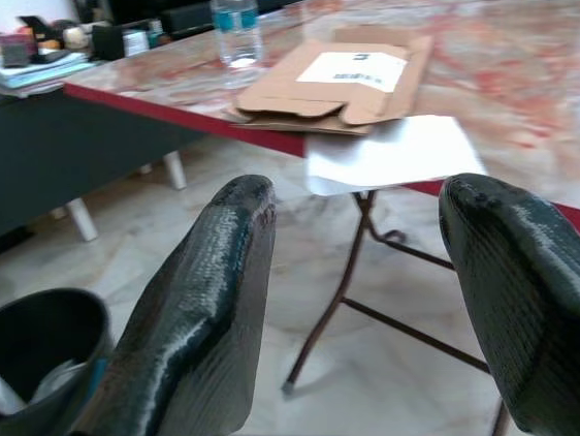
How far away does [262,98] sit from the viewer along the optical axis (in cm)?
39.0

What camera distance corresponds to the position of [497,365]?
0.249 ft

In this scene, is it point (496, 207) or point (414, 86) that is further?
point (414, 86)

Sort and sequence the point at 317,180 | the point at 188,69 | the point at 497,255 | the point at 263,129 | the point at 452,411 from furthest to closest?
1. the point at 452,411
2. the point at 188,69
3. the point at 263,129
4. the point at 317,180
5. the point at 497,255

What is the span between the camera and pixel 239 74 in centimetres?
51.5

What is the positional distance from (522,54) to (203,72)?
15.25 inches

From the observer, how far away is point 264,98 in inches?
15.32

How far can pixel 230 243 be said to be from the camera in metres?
0.064

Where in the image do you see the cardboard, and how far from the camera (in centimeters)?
[333,82], 41.0 centimeters

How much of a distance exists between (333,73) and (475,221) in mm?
386

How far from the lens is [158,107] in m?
0.464

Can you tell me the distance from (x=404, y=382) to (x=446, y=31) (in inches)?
28.48

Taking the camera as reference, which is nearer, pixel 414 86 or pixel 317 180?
pixel 317 180

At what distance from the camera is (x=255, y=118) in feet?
1.236

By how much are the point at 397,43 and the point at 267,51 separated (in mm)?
184

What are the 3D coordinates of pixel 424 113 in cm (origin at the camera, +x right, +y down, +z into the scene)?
(11.8, -9.2, 36.4)

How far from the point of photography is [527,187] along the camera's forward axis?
0.848ft

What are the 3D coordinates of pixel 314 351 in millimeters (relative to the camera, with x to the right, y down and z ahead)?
(57, 327, 1030)
